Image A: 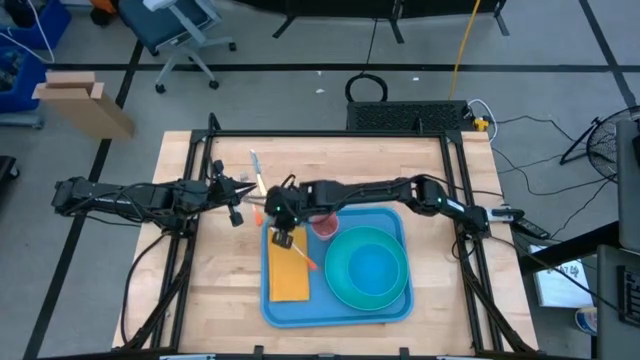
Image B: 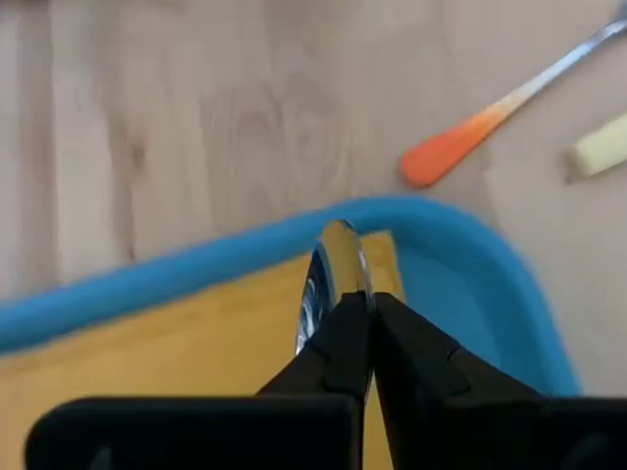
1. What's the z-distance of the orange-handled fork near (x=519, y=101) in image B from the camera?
21.7 centimetres
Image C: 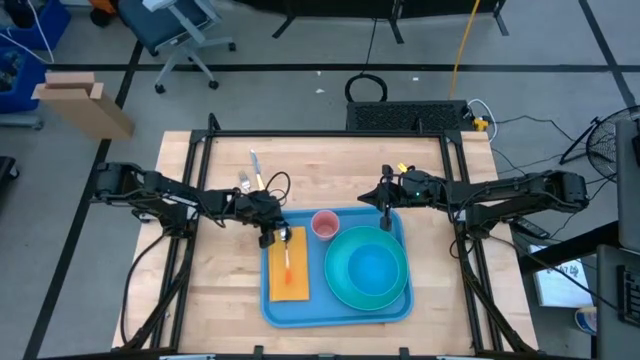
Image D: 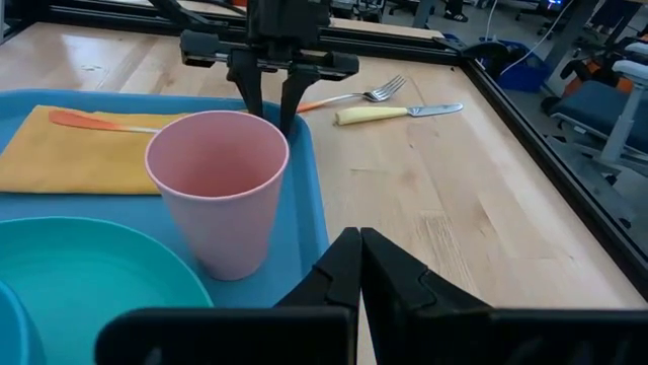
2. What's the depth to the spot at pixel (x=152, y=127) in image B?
25.4 centimetres
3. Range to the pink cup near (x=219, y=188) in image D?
25.6 centimetres
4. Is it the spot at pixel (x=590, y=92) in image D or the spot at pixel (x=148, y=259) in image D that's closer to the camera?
the spot at pixel (x=148, y=259) in image D
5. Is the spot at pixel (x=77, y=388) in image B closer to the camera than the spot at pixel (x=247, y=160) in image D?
yes
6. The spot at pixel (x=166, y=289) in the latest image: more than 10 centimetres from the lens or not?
yes
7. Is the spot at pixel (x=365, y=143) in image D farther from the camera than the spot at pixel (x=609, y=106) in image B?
yes
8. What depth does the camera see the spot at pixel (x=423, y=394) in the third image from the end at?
6.0 centimetres
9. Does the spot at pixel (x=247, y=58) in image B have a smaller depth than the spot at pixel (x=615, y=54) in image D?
yes
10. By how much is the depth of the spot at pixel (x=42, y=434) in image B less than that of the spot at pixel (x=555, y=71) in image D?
267.4 centimetres
